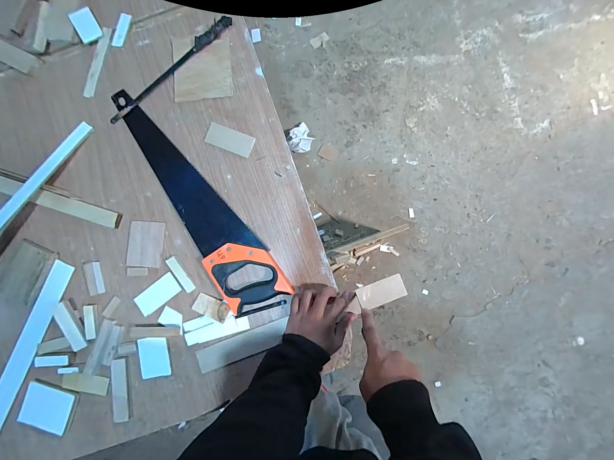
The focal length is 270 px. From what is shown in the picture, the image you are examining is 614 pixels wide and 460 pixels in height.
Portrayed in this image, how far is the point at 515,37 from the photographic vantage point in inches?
53.12

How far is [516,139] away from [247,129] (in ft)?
4.442

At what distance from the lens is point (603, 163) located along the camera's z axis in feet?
4.240

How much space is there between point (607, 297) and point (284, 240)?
61.09 inches

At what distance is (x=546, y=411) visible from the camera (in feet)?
3.871

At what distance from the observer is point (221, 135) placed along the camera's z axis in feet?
1.809

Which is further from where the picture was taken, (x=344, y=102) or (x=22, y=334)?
(x=344, y=102)

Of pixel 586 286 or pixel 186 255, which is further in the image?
pixel 586 286

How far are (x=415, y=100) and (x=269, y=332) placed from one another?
129.7 centimetres

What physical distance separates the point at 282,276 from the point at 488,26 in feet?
5.546

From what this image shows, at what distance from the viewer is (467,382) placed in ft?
3.936

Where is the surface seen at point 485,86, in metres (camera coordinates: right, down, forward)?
(0.860, -0.693, 1.321)

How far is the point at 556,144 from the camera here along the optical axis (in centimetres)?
128.9

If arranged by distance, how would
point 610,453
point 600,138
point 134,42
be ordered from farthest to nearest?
point 600,138 → point 610,453 → point 134,42

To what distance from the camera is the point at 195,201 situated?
1.773ft

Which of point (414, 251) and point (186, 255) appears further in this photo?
point (414, 251)

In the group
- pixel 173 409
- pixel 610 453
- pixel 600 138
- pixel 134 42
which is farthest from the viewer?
pixel 600 138

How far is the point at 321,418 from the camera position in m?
0.511

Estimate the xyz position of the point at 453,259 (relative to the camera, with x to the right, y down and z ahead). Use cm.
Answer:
(67.2, 13.7, 125.8)

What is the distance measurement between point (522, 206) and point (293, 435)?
4.628ft

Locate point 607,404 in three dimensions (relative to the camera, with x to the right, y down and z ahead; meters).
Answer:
(1.270, 0.740, 1.156)

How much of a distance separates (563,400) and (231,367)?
4.852 feet

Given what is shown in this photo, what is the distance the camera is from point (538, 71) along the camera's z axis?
4.383 feet
